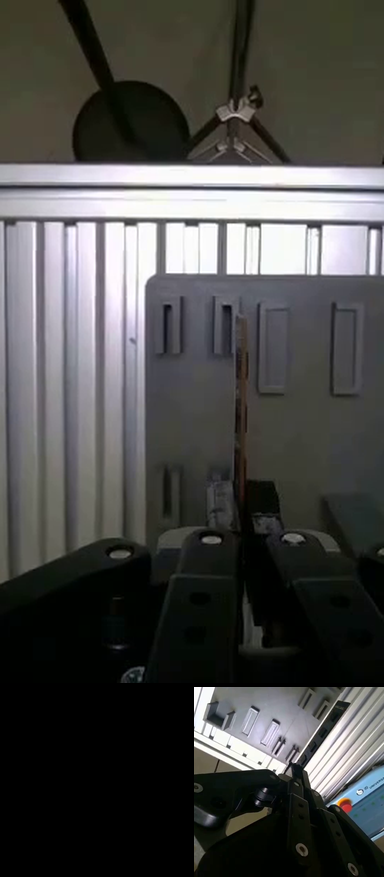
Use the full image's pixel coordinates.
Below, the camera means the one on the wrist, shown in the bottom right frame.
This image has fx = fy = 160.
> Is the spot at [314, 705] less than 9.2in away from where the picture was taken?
No
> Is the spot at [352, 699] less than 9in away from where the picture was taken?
No
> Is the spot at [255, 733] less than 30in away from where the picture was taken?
Yes
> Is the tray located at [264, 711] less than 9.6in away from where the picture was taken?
No
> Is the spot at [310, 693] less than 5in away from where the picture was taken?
No
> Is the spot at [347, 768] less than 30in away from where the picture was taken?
Yes
